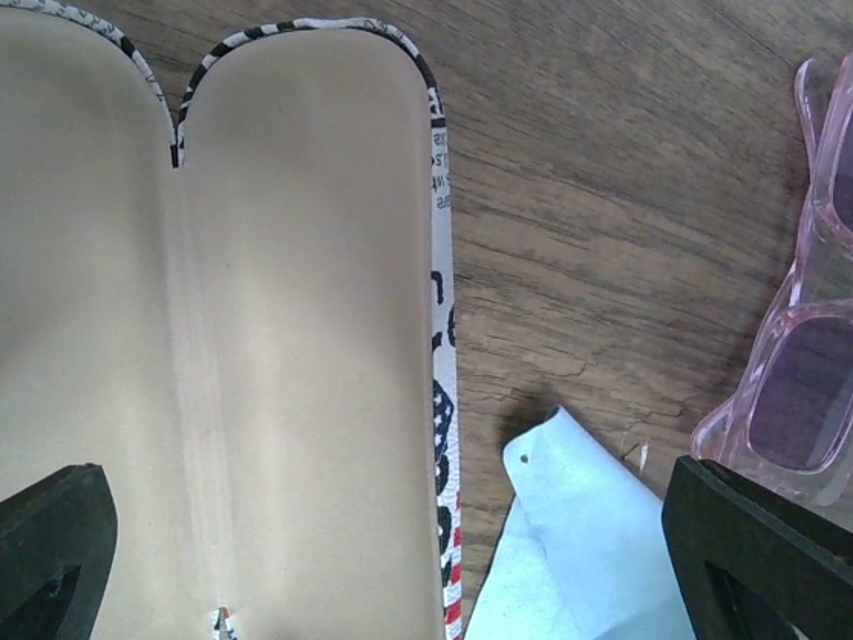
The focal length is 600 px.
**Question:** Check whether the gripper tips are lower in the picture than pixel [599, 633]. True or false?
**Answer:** False

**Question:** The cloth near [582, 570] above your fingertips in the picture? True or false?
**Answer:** False

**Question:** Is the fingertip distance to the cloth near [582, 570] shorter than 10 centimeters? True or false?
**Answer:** False

